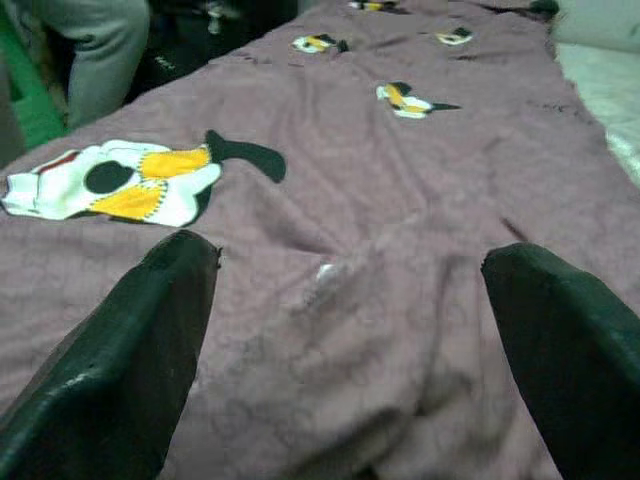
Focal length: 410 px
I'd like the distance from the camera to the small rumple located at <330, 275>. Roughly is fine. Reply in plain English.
Relative to the camera, the small rumple located at <330, 275> sits at a depth of 18 centimetres.

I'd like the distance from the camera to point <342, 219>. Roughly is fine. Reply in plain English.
Relative to the camera, point <342, 219> sits at a depth of 35 centimetres.

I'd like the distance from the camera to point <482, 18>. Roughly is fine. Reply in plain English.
Relative to the camera, point <482, 18> sits at a depth of 109 centimetres.

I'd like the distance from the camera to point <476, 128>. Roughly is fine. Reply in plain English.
Relative to the camera, point <476, 128> sits at a depth of 55 centimetres.

